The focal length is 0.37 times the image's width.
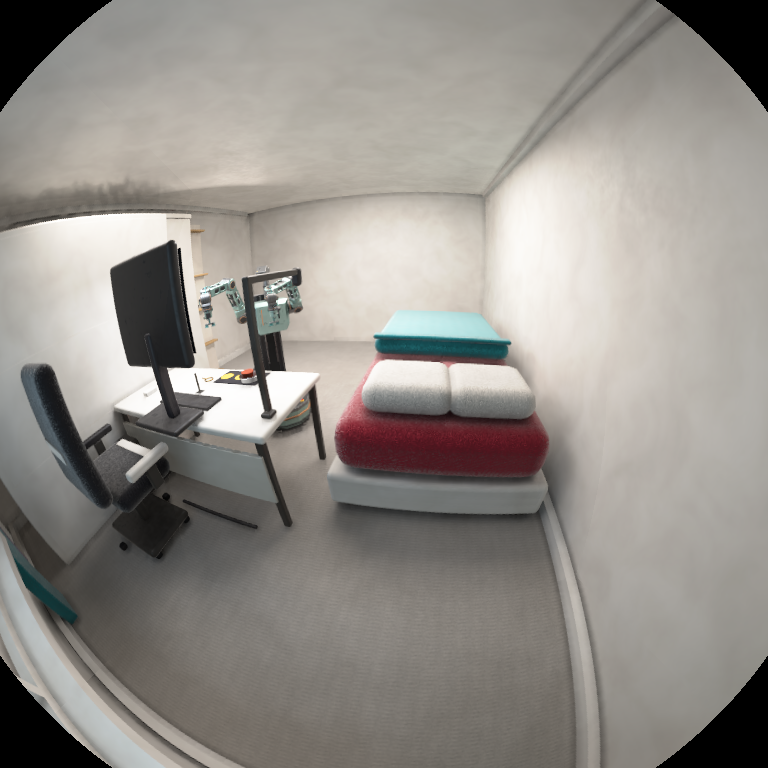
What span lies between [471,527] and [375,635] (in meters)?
0.882

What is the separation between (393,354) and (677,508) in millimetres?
2285

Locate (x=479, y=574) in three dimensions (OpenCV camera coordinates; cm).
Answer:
(52.1, 104.0, 124.5)

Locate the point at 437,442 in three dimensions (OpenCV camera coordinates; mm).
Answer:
(275, 301, 1419)

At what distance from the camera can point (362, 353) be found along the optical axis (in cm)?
459.6

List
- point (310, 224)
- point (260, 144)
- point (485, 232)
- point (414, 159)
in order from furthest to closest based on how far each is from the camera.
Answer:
1. point (310, 224)
2. point (485, 232)
3. point (414, 159)
4. point (260, 144)

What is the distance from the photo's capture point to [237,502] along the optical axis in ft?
5.659

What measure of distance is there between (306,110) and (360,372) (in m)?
3.139

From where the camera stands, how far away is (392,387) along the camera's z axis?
150.3cm

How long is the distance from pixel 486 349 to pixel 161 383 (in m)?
2.345

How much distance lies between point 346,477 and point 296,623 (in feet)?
2.934

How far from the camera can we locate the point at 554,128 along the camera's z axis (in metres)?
1.141

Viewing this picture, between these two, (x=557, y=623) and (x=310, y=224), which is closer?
(x=557, y=623)

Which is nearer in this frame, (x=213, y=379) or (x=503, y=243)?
(x=213, y=379)

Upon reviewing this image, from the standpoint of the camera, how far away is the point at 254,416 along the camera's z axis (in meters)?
1.406

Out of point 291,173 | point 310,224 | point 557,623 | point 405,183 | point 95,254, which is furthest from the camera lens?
point 310,224

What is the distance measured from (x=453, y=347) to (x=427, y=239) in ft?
9.420

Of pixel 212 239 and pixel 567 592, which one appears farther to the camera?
pixel 212 239

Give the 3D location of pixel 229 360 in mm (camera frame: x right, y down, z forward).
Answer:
(-2738, -416, 4506)

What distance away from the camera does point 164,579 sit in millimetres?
1042

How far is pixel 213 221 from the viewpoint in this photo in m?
3.577

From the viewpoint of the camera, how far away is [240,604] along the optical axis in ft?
3.408

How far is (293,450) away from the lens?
231.1 centimetres
